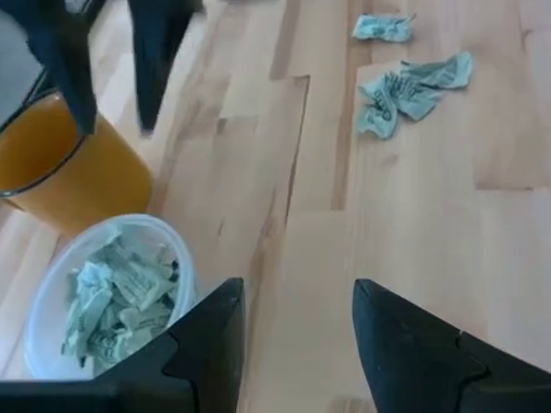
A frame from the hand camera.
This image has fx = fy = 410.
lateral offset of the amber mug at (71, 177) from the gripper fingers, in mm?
left 151
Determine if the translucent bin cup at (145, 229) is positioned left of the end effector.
Yep.
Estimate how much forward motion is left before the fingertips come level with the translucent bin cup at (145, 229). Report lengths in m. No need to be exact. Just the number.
0.13
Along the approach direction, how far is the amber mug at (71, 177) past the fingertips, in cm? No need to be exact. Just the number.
20
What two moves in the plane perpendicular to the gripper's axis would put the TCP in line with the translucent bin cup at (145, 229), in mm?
left 80, down 30
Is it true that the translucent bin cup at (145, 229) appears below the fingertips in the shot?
Nope.
